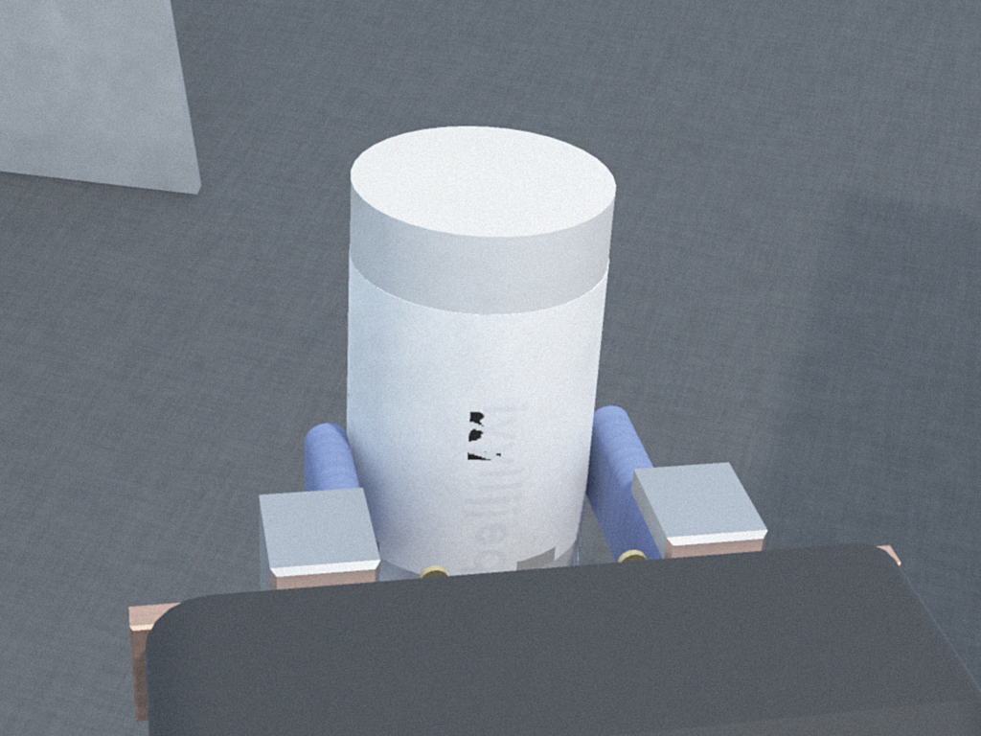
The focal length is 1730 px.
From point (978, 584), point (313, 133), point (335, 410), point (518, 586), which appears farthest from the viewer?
point (313, 133)

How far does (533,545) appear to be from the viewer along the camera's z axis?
328 millimetres

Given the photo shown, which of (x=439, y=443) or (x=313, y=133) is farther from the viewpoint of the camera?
(x=313, y=133)

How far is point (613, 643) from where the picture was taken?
26.6cm

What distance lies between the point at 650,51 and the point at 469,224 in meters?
1.616

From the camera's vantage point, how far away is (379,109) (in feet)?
5.915

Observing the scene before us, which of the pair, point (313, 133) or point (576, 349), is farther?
point (313, 133)

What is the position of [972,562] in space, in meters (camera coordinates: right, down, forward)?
(0.389, 0.156, 1.392)

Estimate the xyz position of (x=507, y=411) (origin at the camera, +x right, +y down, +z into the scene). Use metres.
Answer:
(0.003, 0.008, 0.309)

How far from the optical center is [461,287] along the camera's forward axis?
296 millimetres

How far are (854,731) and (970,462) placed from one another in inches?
49.64

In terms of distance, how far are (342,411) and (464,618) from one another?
4.094 feet

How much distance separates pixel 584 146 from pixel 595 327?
1.462 meters

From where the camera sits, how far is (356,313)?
31.4 centimetres

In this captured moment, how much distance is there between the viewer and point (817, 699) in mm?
257

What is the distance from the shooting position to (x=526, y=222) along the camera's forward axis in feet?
0.972

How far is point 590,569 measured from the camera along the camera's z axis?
0.282 m
